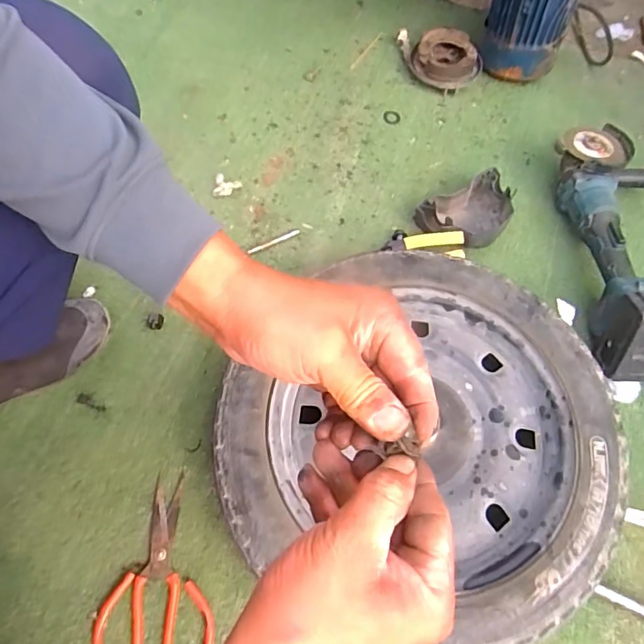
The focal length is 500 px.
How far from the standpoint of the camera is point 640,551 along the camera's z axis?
22.82 inches

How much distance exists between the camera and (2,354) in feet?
1.764

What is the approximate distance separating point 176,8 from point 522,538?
1104 millimetres

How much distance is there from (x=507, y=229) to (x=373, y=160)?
0.789 ft

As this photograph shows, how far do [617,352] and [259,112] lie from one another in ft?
2.187

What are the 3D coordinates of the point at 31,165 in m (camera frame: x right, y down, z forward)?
(-0.156, -0.084, 0.268)

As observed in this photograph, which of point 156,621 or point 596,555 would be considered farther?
point 156,621

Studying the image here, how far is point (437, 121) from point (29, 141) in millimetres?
739

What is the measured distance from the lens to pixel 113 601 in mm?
532

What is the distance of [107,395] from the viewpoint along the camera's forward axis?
61.8cm

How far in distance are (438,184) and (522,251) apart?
17.3 cm

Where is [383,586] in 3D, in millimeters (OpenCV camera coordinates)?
(28, 122, 231)

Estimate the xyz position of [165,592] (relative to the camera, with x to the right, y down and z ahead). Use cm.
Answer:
(-16.9, 29.2, 54.0)

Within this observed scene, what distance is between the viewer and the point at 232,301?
269mm

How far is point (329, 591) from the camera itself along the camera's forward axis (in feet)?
0.728

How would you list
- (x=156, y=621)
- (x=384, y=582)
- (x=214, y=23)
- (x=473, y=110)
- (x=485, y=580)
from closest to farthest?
(x=384, y=582), (x=485, y=580), (x=156, y=621), (x=473, y=110), (x=214, y=23)

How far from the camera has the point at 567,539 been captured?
481mm

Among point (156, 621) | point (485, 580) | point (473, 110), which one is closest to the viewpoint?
point (485, 580)

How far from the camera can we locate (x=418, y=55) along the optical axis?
35.13 inches

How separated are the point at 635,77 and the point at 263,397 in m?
0.974

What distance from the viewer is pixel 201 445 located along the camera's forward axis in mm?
599

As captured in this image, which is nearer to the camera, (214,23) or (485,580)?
(485,580)

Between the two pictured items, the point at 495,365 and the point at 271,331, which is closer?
the point at 271,331
